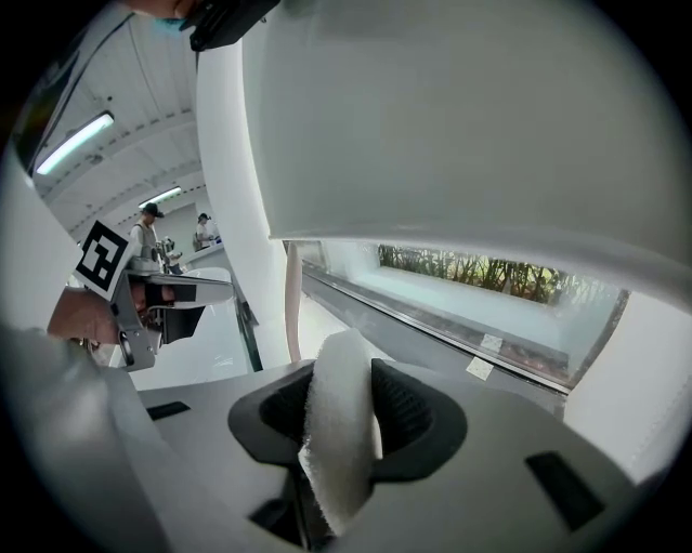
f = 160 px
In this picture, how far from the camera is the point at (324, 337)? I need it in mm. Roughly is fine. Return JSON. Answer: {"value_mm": 477}
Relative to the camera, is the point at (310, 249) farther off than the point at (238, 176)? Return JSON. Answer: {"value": true}
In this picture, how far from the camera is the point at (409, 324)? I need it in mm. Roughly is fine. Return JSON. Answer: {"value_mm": 365}
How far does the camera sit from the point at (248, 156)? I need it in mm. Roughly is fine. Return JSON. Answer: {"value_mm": 454}
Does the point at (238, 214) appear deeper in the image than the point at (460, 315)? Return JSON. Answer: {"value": true}
